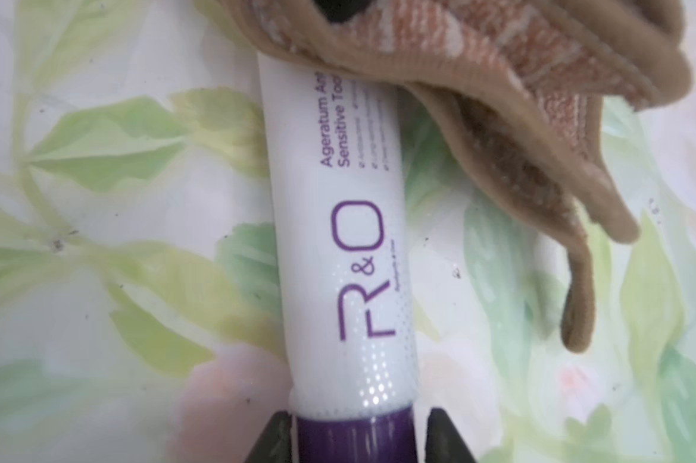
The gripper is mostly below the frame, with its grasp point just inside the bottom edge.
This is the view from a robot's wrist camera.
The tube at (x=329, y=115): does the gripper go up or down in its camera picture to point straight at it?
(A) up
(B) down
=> (A) up
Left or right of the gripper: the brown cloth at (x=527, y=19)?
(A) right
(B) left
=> (A) right
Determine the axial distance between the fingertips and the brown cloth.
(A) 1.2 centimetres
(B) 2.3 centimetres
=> (B) 2.3 centimetres
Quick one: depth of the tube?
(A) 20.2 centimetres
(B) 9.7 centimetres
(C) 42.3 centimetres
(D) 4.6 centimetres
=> (B) 9.7 centimetres
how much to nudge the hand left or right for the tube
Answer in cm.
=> 0.9 centimetres left
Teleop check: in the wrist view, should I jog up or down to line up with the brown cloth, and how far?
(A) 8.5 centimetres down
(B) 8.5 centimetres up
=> (B) 8.5 centimetres up
